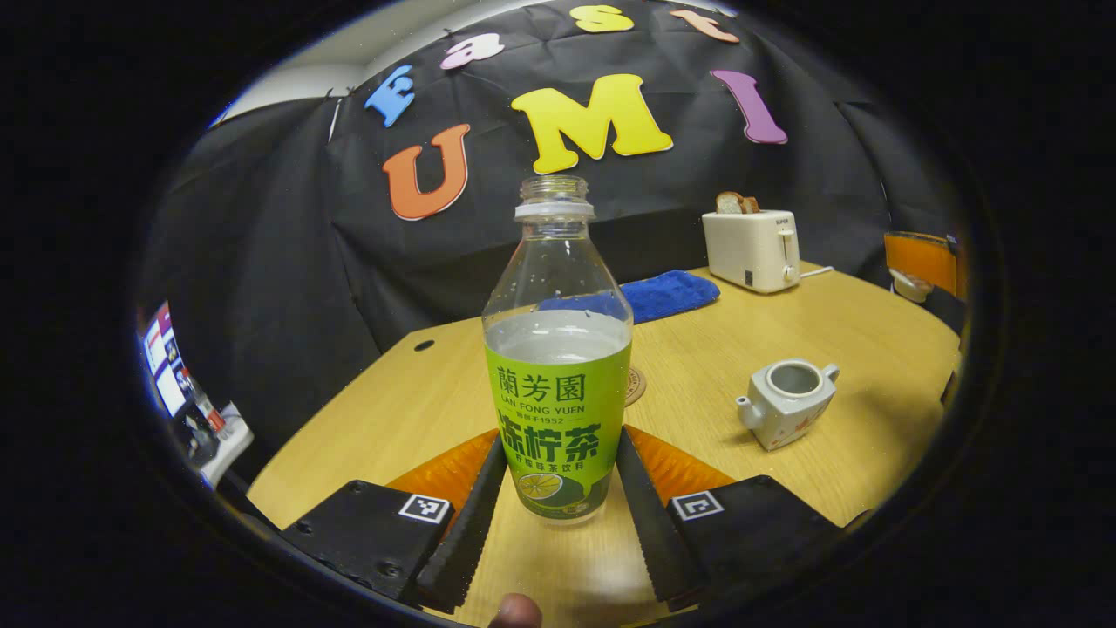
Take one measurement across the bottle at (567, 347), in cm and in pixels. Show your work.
Real span ~ 5.3 cm
Edge pixels: (487, 358), (631, 340)
Span in the image = sqrt((631 - 487)**2 + (358 - 340)**2) = 145 px
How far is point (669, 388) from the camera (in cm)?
25.1
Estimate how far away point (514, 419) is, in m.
0.101
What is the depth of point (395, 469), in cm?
20.8
